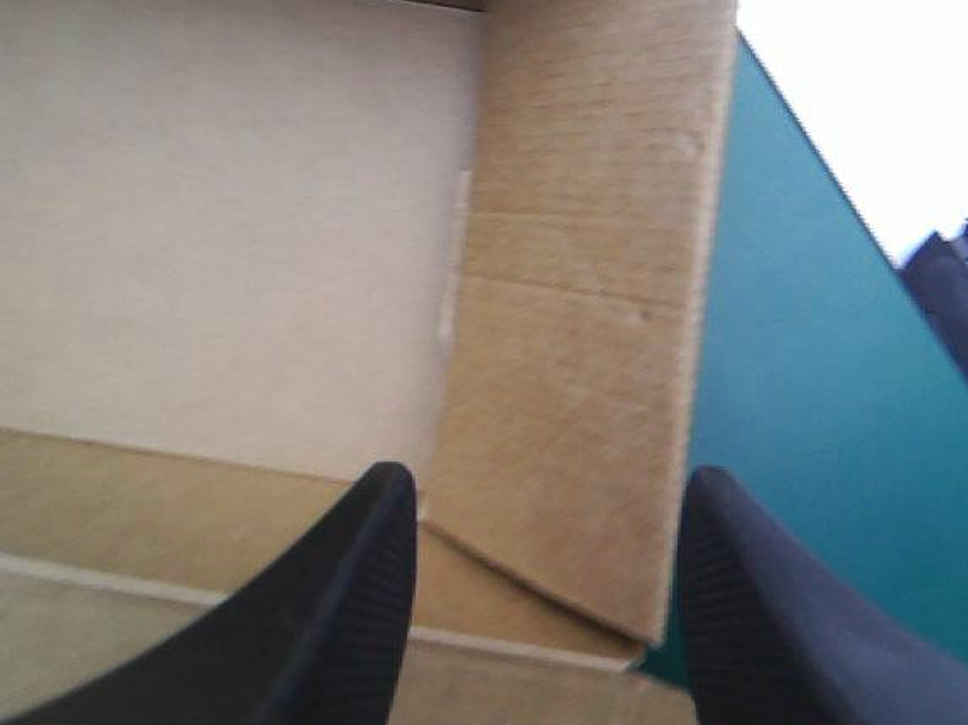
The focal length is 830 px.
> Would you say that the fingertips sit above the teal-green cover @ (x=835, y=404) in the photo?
no
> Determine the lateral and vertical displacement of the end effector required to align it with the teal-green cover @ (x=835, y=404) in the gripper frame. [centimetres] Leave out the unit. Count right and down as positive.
[+10.3, +6.4]
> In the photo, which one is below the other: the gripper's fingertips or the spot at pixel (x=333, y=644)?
the spot at pixel (x=333, y=644)
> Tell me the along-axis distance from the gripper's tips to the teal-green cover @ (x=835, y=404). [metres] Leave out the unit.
0.162
